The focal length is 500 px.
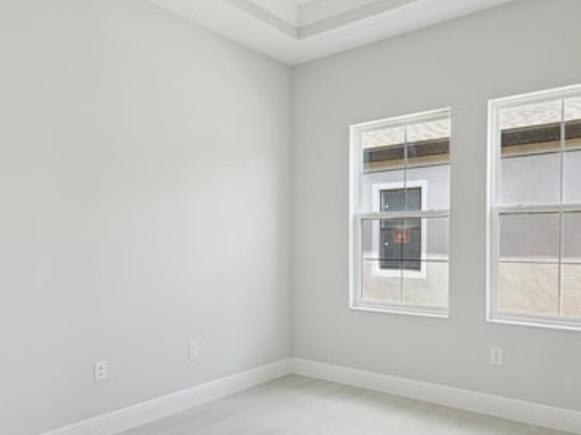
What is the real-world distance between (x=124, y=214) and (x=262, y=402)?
1687mm

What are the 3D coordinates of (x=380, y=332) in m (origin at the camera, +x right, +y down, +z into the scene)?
(0.73, 0.93, 3.94)

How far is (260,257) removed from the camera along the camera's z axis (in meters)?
4.24

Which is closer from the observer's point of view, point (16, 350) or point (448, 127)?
point (16, 350)

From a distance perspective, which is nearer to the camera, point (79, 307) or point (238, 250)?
point (79, 307)

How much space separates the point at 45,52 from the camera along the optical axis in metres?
2.87

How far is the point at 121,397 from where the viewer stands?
3.18 metres

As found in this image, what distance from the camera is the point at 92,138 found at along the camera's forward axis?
3.07m

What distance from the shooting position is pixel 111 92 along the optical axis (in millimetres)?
3180

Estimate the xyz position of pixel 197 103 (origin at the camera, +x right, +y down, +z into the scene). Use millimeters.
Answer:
(-688, -843, 3737)

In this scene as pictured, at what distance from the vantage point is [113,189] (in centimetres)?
318

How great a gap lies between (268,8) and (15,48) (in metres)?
1.76

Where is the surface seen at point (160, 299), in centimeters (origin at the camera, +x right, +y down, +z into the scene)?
(-88, 57, 344)

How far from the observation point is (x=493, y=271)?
135 inches

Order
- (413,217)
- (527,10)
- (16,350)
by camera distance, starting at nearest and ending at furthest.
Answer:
(16,350) → (527,10) → (413,217)

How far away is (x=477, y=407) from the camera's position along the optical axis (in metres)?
3.38

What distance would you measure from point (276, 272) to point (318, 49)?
194 cm

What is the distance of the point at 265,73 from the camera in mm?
4319

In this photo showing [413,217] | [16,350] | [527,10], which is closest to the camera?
[16,350]

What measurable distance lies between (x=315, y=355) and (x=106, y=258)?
2.07 m

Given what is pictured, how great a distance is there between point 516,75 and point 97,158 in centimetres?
277

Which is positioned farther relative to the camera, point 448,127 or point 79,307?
point 448,127

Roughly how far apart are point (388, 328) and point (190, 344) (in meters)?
1.52
